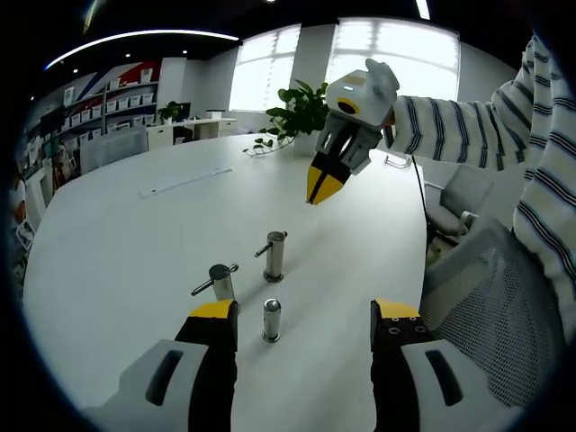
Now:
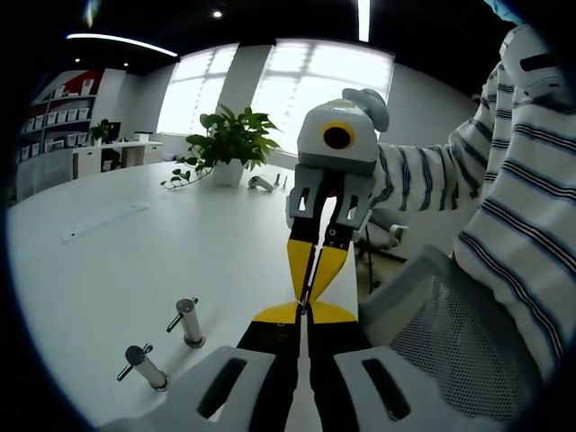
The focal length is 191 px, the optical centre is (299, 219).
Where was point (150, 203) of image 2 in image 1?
[233, 167]
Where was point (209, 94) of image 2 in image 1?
[280, 73]
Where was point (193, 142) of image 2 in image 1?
[274, 114]
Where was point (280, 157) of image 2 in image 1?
hidden
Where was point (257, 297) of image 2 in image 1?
[336, 247]
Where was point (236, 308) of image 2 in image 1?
[316, 253]
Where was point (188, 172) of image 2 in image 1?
[270, 140]
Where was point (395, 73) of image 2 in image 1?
[462, 52]
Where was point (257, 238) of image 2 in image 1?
[339, 200]
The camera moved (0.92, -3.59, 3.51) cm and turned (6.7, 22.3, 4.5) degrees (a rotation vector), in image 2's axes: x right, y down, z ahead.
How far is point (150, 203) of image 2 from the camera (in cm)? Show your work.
Match in image 1: (233, 167)
Lens distortion: too large to triangulate
Depth ≈ 43.6 cm
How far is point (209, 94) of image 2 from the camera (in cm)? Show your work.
Match in image 1: (280, 73)
Lens distortion: too large to triangulate
Depth ≈ 245.5 cm
